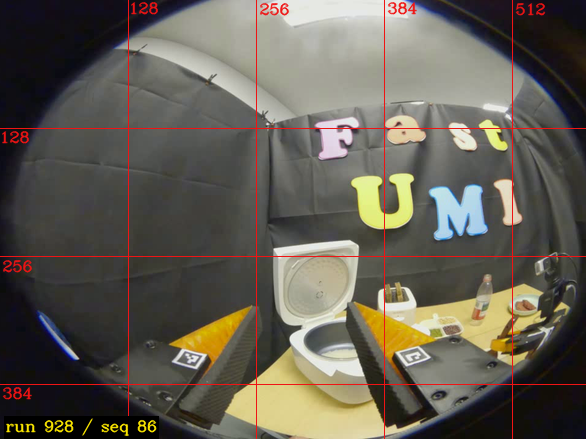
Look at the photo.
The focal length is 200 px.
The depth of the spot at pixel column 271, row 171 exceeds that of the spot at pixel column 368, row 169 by twenty-nine centimetres.
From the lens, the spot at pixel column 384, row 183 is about ninety-six centimetres away.
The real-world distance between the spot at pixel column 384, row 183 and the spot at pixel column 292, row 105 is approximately two hundred eighty-four centimetres.
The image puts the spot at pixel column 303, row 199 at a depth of one hundred sixteen centimetres.
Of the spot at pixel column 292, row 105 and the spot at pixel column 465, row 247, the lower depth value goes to the spot at pixel column 465, row 247.
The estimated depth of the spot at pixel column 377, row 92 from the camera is two hundred ten centimetres.
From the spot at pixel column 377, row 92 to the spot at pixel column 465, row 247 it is two hundred seventy-four centimetres.
